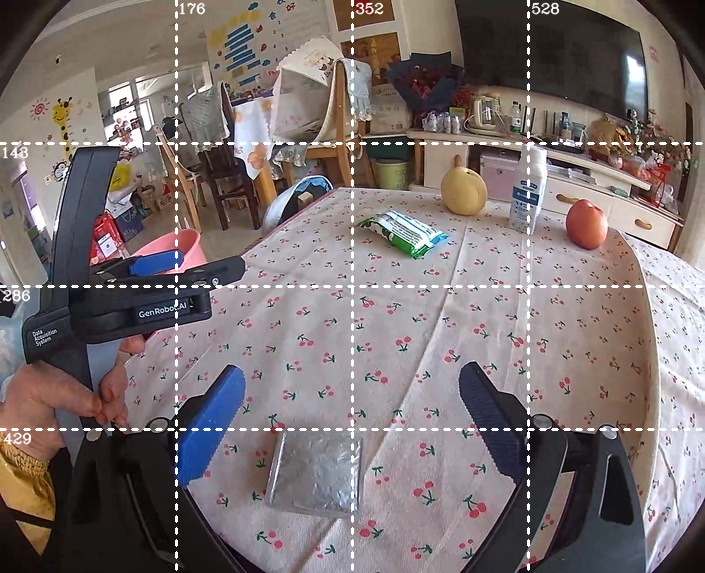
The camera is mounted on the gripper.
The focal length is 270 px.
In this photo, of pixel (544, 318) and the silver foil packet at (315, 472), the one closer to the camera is the silver foil packet at (315, 472).
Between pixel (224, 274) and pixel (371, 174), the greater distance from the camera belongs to pixel (371, 174).
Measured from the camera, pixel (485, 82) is 1.057 m away.
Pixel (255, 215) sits 1.543 m from the camera.
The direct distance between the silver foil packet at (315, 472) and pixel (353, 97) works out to 1.494 m.
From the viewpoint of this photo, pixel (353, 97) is 1.138 m away.
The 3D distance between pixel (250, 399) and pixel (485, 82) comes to 1.741 m.
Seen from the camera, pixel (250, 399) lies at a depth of 0.204 m.
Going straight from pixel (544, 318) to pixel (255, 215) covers 1.617 m.
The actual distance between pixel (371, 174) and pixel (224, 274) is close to 1.711 m.
